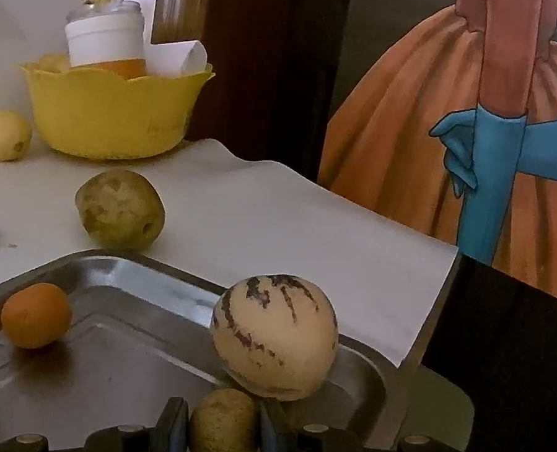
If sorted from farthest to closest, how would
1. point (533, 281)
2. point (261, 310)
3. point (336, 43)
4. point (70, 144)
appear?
point (336, 43) → point (533, 281) → point (70, 144) → point (261, 310)

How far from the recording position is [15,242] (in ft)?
0.91

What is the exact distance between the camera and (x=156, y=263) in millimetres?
259

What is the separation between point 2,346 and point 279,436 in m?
0.16

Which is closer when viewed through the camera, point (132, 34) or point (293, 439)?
point (293, 439)

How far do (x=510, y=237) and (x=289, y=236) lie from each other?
16.20 inches

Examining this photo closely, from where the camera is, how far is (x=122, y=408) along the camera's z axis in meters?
0.17

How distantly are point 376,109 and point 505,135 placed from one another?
19.4 centimetres

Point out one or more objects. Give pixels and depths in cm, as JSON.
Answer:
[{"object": "yellow bowl", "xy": [113, 120], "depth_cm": 40.9}]

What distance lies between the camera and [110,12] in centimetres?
40.8

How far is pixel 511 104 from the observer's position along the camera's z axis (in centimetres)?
56.9

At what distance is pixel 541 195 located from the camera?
578 mm

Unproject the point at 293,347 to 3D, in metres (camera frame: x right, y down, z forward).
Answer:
(0.006, 0.045, 0.170)

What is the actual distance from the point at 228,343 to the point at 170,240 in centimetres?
16.2

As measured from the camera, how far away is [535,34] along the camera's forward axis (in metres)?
0.53

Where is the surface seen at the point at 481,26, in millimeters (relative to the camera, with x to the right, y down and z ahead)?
(284, -284, 559)

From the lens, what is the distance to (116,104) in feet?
1.30

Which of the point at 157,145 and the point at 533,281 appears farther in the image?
the point at 533,281
